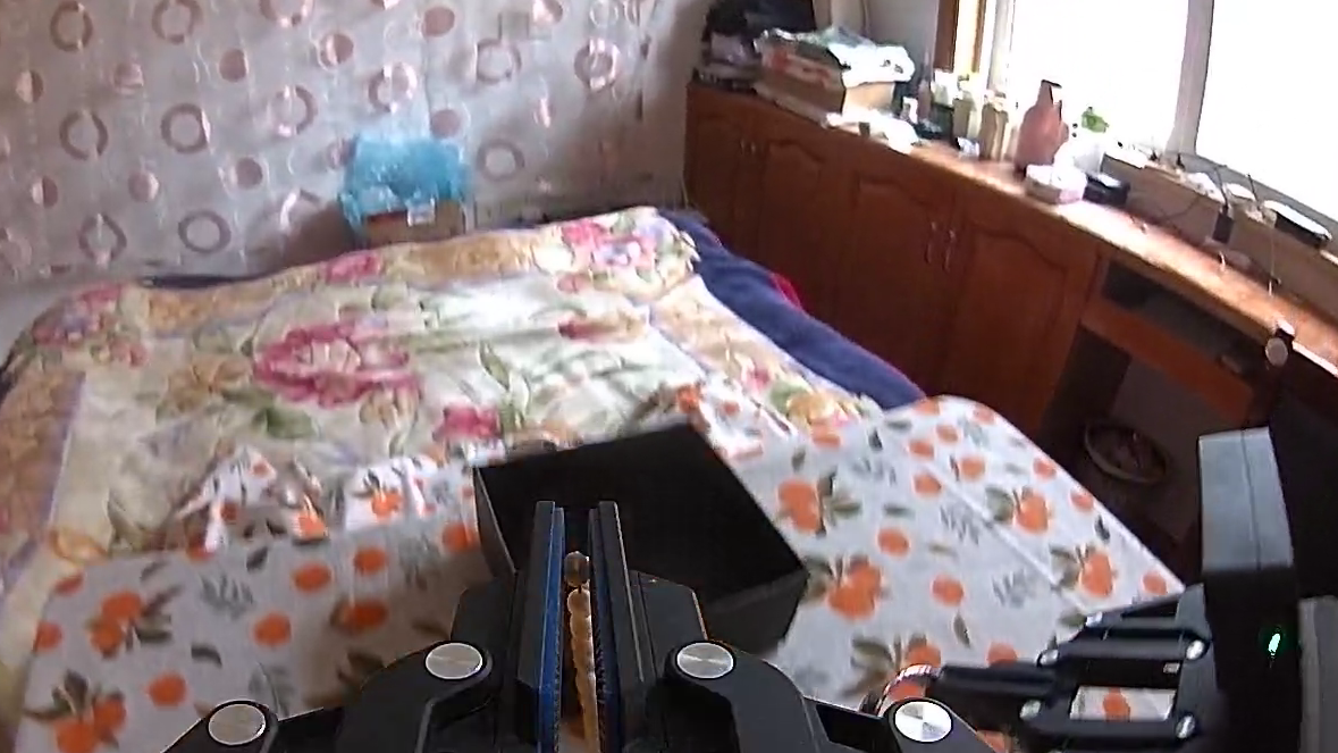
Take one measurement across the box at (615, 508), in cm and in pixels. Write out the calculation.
Real span ≈ 16.7 cm
Opposite edges: (481, 468), (801, 563)
Span in pixels = √((801 − 481)² + (563 − 468)²) = 334 px
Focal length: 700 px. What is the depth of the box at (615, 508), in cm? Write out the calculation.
Depth = focal length × real span ÷ span in pixels = 700 × 16.7 ÷ 334 = 35.0 cm
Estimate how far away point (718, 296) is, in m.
1.327
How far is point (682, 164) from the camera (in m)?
2.350
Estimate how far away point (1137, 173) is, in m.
1.202
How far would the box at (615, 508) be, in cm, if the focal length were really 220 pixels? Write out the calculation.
Depth = focal length × real span ÷ span in pixels = 220 × 16.7 ÷ 334 = 11.0 cm
